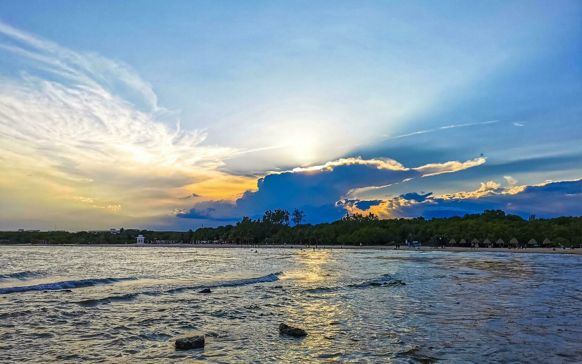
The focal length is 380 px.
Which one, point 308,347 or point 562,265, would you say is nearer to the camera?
point 308,347

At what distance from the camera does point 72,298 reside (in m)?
21.5

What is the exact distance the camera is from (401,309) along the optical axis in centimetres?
1792

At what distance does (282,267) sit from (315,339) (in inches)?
1454

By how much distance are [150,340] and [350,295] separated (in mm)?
13870

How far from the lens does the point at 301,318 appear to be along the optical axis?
1595 centimetres

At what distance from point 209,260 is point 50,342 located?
58220 millimetres

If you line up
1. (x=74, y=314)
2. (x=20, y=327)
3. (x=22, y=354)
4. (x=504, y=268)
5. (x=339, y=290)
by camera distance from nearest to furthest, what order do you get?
(x=22, y=354) → (x=20, y=327) → (x=74, y=314) → (x=339, y=290) → (x=504, y=268)

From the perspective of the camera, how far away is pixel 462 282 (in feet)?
95.1

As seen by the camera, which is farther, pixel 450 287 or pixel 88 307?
pixel 450 287

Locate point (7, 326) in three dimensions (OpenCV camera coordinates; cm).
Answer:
(-1070, 545, 1418)

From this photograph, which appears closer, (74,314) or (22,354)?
(22,354)

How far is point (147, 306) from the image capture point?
18828mm

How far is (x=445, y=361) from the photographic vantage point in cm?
976

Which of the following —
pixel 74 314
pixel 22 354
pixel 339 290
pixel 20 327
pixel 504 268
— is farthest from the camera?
pixel 504 268

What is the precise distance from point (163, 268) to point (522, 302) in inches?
1554

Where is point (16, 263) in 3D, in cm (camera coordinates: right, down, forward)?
(-4116, 1218, 5638)

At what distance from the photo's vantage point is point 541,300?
1945 cm

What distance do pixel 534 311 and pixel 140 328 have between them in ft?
54.2

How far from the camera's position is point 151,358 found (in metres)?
10.3

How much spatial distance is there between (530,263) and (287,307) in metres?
46.3

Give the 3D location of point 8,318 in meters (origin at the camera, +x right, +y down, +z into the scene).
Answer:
(-11.71, 5.68, 15.58)

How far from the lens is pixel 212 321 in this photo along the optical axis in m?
15.4
